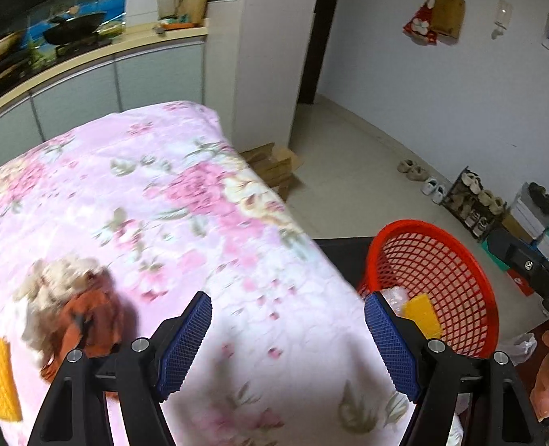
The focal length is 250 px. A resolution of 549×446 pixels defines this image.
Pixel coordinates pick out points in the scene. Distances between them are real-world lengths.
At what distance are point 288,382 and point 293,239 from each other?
123 millimetres

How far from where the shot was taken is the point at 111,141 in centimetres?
29.7

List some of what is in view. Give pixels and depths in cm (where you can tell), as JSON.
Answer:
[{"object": "basket", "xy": [440, 255], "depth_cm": 29.9}, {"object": "floral-cloth table", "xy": [165, 206], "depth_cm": 22.2}, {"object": "brown-and-white crumpled wad", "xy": [76, 311]}]

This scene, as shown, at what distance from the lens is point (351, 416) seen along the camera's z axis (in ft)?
0.411

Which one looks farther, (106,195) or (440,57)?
(440,57)

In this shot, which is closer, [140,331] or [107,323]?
[107,323]

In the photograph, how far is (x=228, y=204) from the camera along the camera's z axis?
238 mm

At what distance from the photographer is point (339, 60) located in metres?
1.831

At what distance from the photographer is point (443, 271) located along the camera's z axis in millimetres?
300

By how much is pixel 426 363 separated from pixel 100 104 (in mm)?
1119

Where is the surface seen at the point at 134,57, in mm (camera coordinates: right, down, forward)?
(-543, -637, 683)

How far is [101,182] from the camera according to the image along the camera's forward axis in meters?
0.238

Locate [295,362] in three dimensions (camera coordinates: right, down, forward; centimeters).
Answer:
(1.3, 9.3, 14.8)

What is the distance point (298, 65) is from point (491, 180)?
1495 mm

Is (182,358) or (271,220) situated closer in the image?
(182,358)

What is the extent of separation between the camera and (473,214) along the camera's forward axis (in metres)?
1.249

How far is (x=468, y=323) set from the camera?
24.4 centimetres

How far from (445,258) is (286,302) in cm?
26.5
